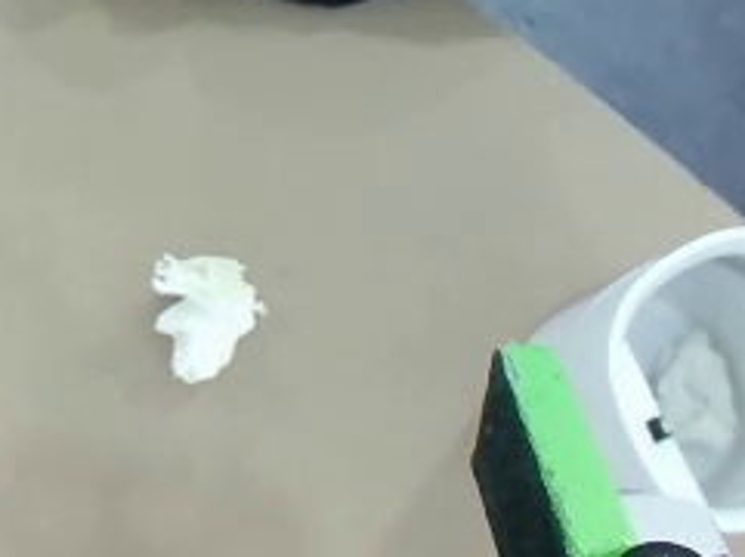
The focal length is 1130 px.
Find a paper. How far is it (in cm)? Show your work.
Pixel: (217, 310)
Opposite edges: (187, 256), (228, 363)
Size in pixels = √((228 − 187)² + (363 − 256)²) = 115 px
Physical size ≈ 6.0 cm
Distance from the camera = focal length × physical size ÷ size in pixels = 1130 × 6.0 ÷ 115 = 59.0 cm
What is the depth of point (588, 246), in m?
0.630
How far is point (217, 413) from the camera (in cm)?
57.3
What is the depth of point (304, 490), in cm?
56.4
